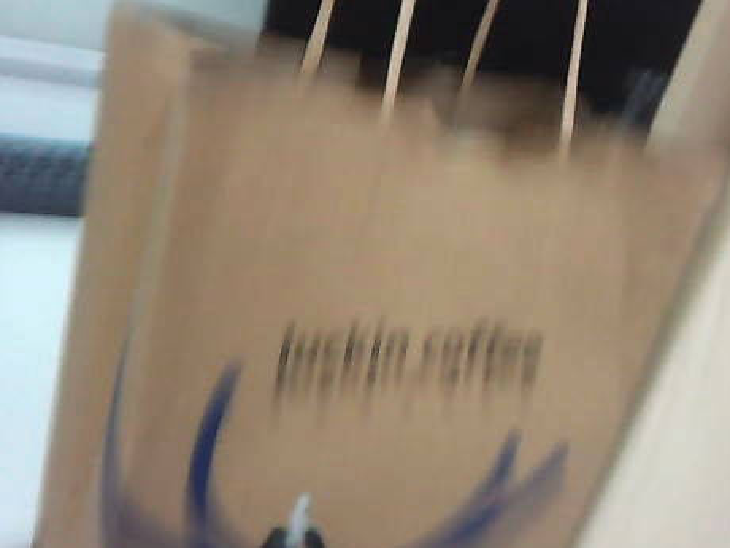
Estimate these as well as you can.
> Tell me how far it is between the surface at (x=27, y=197) and the surface at (x=695, y=210). [inches] Tell me briefly.
I'd say 22.0 inches.
> Figure out whether the surface at (x=253, y=331) or the surface at (x=502, y=426) is nearer the camera. Tell me briefly.
The surface at (x=253, y=331), it seems.
> Order the surface at (x=695, y=210) and the surface at (x=27, y=197) by distance to the camera: which is closest? Tell me briefly.
The surface at (x=695, y=210) is nearer the lens.
> Distance from camera: which is greater, the surface at (x=73, y=104) or the surface at (x=583, y=447)? Tell me briefly.
The surface at (x=73, y=104) is further away.
> What's the distance between the surface at (x=73, y=104) and the surface at (x=253, y=331)? [inches] Tell me briefly.
Around 23.4 inches, point to point.
> How far from the camera would you say the surface at (x=608, y=50) is? [inches] Tell me briefly.
I'd estimate 29.8 inches.
